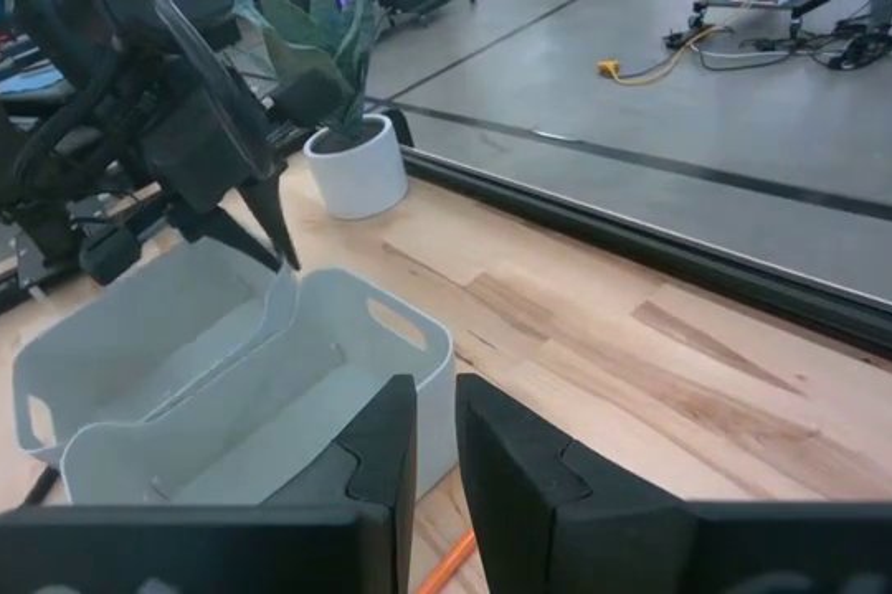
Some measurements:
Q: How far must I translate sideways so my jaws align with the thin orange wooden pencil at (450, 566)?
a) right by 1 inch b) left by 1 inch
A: a
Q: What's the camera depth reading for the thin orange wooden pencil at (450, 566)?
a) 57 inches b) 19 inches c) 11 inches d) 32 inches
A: c
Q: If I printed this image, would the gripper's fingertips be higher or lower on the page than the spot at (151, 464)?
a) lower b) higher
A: b
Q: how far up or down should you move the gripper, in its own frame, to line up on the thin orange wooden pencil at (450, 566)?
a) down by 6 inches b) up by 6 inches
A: a
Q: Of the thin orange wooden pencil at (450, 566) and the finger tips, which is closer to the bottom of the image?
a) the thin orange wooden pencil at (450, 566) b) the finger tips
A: a
